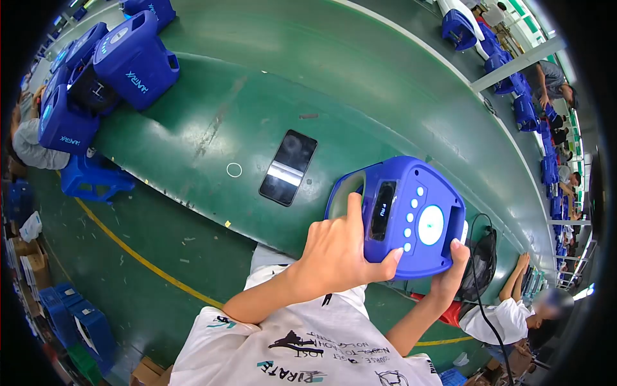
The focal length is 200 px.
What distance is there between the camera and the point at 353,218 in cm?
24.2

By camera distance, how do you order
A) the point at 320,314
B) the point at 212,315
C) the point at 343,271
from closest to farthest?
the point at 343,271, the point at 212,315, the point at 320,314

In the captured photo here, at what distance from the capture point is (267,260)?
1.908 ft

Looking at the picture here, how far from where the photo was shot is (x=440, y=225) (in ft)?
0.738

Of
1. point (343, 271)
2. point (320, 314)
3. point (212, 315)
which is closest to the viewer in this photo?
point (343, 271)

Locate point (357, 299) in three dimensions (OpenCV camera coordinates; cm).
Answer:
(14.9, 28.8, 48.6)

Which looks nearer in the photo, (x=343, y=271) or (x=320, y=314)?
(x=343, y=271)

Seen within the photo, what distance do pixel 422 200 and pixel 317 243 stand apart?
148mm

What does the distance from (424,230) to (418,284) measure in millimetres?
381

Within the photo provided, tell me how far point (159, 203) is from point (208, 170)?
39.68 inches

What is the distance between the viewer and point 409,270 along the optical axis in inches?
8.41

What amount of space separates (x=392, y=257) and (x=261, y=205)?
311 mm

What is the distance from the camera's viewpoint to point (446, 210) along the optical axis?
0.228 metres

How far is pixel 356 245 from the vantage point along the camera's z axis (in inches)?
8.96

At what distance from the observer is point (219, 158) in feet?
1.393

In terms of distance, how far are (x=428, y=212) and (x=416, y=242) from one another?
4.4cm

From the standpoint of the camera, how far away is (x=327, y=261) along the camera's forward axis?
0.764 feet

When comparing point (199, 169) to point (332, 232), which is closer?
point (332, 232)

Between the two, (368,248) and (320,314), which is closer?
(368,248)

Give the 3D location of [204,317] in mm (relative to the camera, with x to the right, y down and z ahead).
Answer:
(-191, 229, 289)

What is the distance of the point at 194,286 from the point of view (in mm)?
1133

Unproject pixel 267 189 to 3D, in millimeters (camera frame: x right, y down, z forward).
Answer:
(-79, -16, 424)

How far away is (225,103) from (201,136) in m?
0.103
